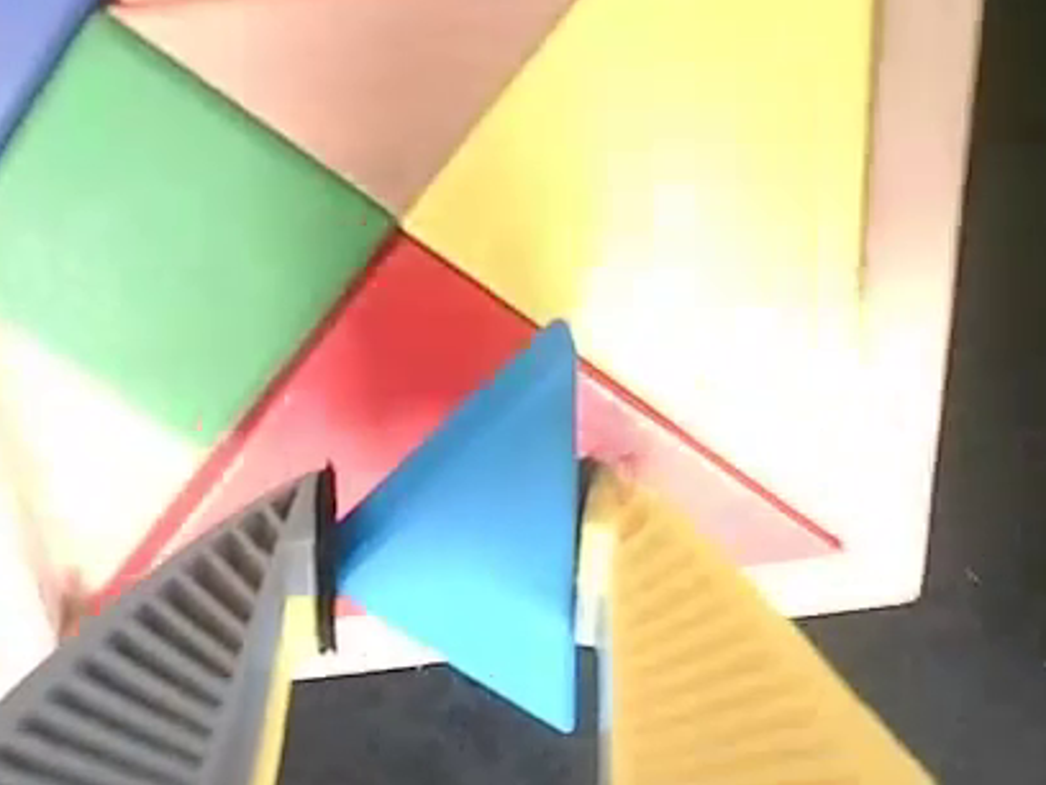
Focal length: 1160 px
Quick one: tapping the yellow triangle located at (657,193) to move it farther from the green square located at (160,239). right or left side, as seen in the image?
Options: right | left
left
Imagine looking back at the camera from the far side of the scene. Would the yellow triangle located at (657,193) be on your right or left compared to the green square located at (160,239)?
Options: right | left
left
